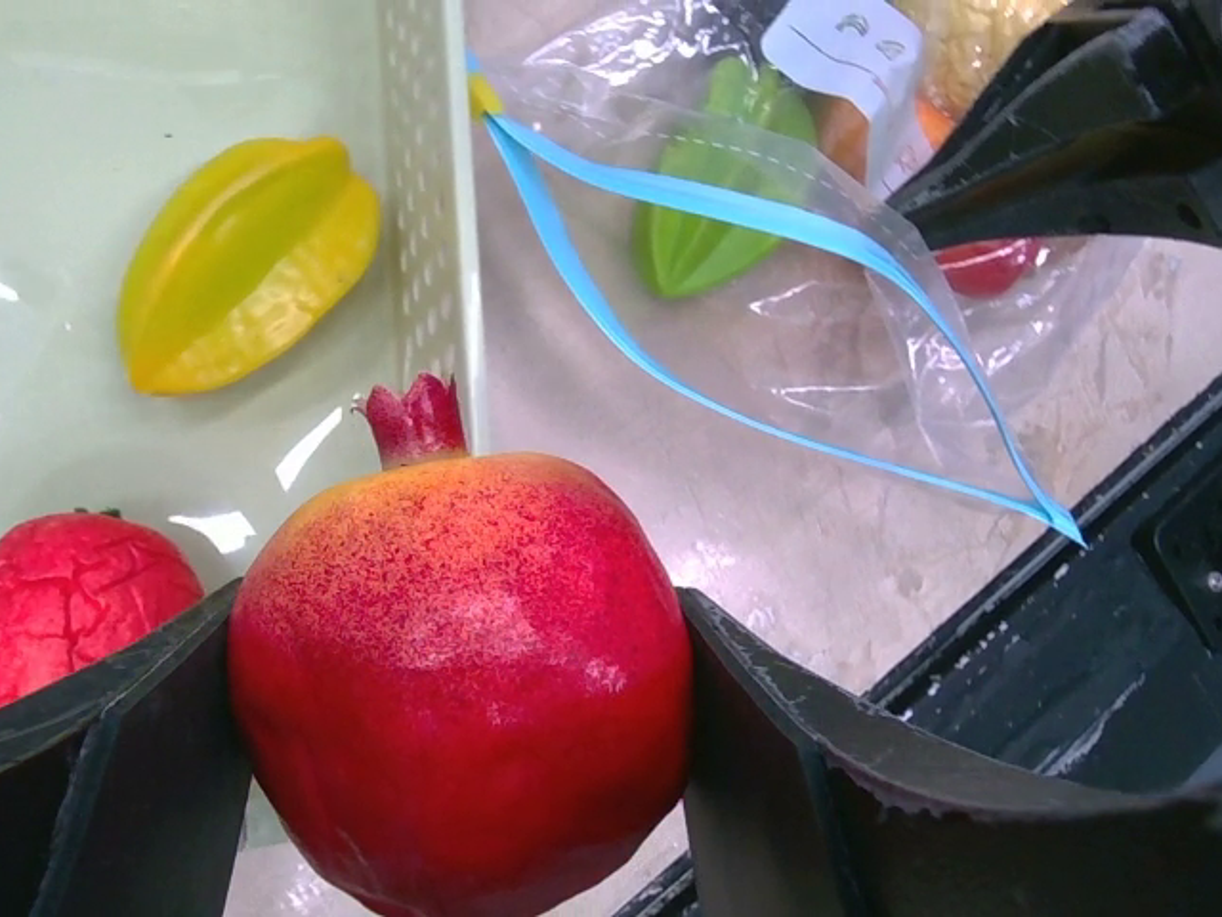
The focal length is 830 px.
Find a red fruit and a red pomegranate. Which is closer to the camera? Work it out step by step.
Red fruit: pixel (65, 612), depth ≈ 20.3 cm
Red pomegranate: pixel (457, 736), depth ≈ 9.6 cm
Compare the depths: 9.6 < 20.3
Closer to the camera: red pomegranate
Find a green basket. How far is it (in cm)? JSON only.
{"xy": [428, 211], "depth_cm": 24.8}
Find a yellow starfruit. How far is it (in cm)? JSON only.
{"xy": [247, 258], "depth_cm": 23.8}
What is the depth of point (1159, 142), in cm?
19.9
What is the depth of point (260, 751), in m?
0.11
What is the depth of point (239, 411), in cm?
27.8
